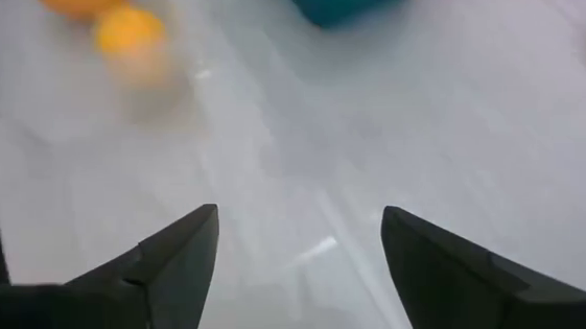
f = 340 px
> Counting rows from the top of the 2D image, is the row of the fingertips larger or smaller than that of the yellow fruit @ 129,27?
larger
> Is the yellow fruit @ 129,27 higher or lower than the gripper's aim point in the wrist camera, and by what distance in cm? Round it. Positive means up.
6
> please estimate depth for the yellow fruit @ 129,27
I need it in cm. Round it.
21
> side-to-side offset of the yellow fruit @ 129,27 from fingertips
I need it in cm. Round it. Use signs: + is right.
-10
